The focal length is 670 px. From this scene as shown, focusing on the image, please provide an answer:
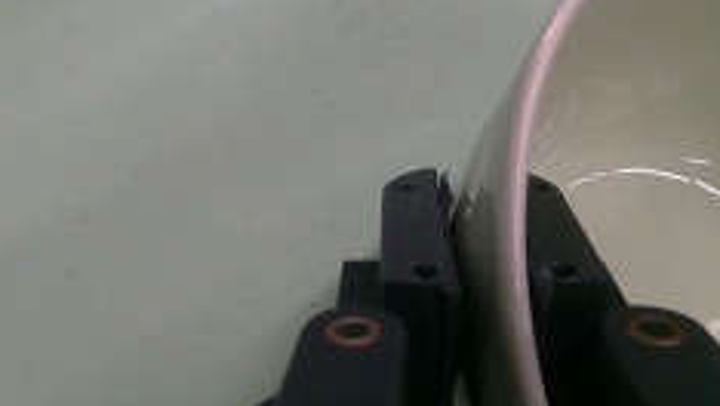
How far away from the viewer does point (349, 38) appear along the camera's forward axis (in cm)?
14.0

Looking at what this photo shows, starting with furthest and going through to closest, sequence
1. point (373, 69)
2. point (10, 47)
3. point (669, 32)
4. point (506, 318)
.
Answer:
point (373, 69)
point (10, 47)
point (669, 32)
point (506, 318)

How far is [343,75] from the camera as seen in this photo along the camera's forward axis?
13.7 centimetres

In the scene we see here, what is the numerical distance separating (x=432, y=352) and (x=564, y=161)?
64 mm

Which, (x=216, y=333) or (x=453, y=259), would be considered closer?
(x=453, y=259)

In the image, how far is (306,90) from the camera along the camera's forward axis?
0.439 feet

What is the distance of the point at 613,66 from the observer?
105mm

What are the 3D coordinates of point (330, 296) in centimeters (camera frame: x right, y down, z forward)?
(-0.5, 1.7, 12.3)

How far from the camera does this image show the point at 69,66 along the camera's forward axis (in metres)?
0.122

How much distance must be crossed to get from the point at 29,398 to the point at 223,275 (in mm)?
35

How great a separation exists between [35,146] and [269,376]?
56 mm

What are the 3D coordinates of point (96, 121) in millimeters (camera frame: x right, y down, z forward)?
(-47, -15, 120)

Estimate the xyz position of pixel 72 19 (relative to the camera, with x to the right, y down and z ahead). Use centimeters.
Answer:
(-5.3, -3.4, 12.4)

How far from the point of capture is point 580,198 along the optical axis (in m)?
0.129

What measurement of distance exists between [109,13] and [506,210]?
0.302ft

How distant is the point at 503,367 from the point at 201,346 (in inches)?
2.40

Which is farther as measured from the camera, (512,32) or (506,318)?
(512,32)

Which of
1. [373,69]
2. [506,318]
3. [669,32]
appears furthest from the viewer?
[373,69]

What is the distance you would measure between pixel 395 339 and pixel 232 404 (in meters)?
0.054

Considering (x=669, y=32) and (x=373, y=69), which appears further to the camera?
(x=373, y=69)

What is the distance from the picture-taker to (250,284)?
0.392 feet

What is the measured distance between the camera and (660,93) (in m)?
0.117

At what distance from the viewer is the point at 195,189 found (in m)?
0.122
